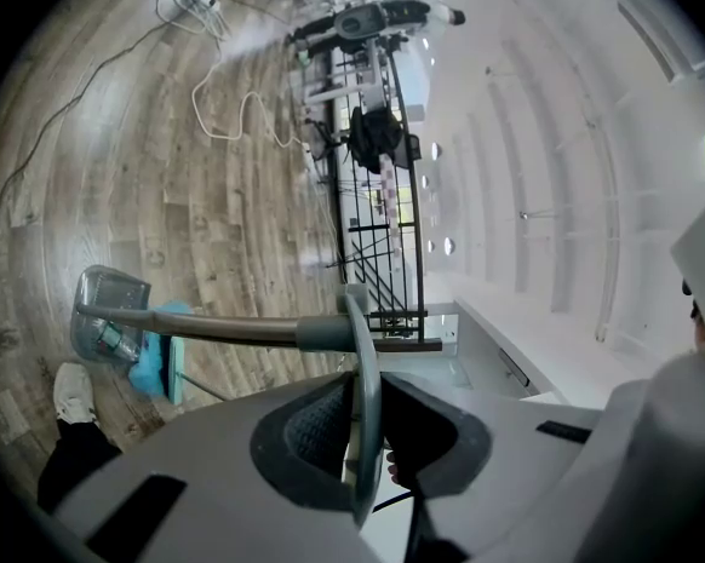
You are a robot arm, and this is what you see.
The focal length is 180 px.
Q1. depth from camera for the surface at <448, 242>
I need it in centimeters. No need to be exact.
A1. Estimated at 517 cm.

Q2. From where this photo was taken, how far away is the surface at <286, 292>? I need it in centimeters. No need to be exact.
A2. It's about 117 cm away.

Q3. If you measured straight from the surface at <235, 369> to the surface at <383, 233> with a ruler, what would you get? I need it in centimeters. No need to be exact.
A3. ~221 cm

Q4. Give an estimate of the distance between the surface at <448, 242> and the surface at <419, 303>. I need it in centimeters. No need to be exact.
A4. I get 385 cm.

